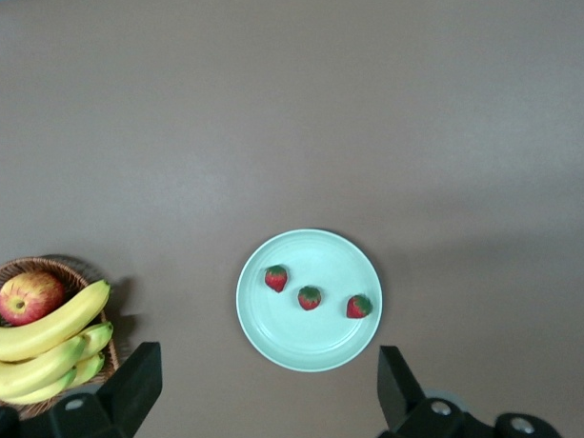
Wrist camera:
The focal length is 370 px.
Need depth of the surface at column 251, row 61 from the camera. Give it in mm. about 510mm
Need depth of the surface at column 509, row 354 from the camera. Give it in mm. about 508mm
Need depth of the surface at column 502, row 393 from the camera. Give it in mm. about 512mm
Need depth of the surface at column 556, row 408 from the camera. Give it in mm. about 507mm
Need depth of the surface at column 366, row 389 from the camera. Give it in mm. about 527mm
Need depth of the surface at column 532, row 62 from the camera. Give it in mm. about 482mm
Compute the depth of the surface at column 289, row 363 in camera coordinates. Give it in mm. about 516mm
